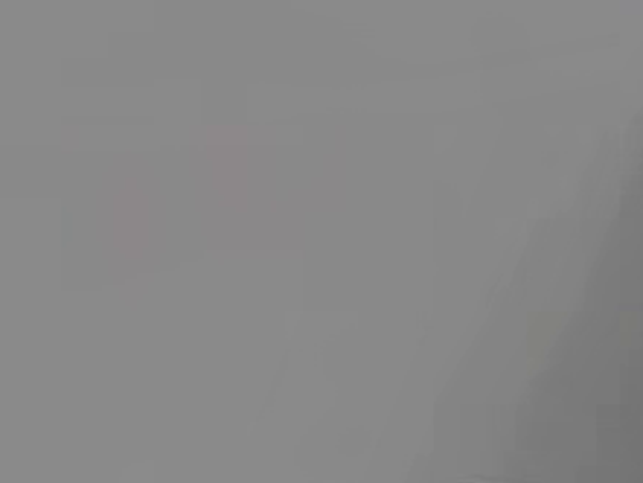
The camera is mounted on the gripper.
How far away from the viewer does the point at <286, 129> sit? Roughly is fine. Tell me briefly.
It's about 0.63 m away.
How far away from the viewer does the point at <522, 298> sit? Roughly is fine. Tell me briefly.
It's about 0.66 m away.
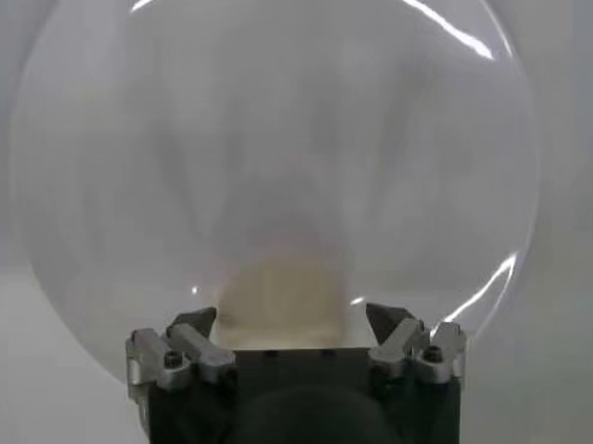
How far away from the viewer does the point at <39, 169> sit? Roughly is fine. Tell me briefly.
It's about 0.23 m away.
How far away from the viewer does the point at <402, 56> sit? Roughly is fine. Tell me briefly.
It's about 0.26 m away.
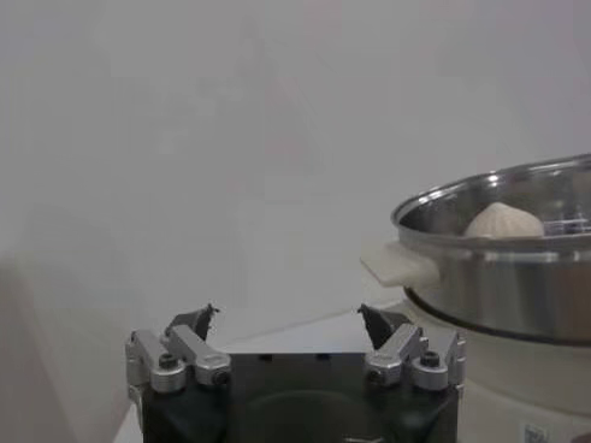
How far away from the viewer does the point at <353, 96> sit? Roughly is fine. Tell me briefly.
It's about 0.66 m away.
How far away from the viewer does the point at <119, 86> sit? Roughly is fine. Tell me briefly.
It's about 0.60 m away.
